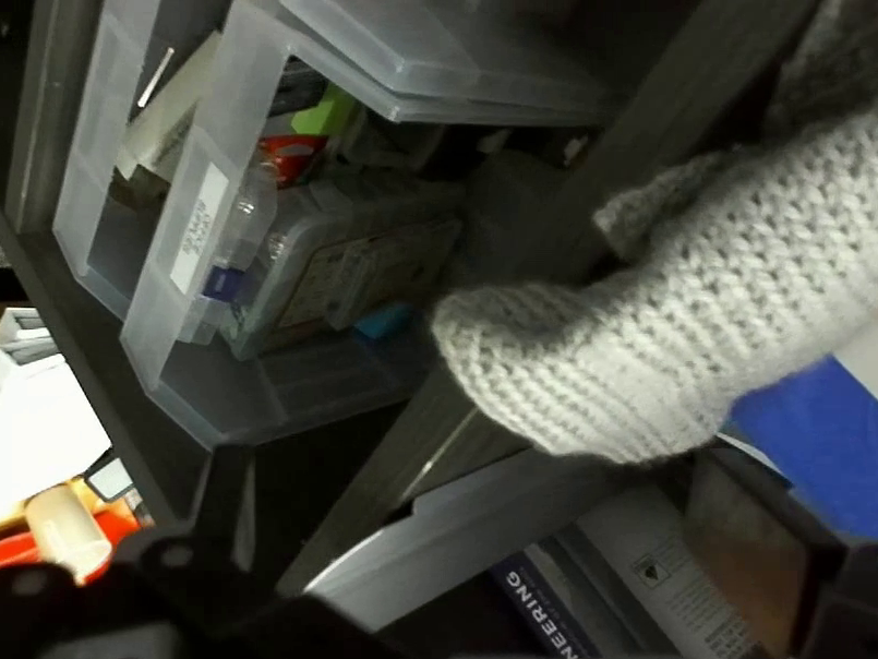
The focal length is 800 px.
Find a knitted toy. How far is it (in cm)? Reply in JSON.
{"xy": [765, 236], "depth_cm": 20.6}
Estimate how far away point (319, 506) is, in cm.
57.1
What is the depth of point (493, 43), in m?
0.431
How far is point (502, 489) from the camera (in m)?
0.415
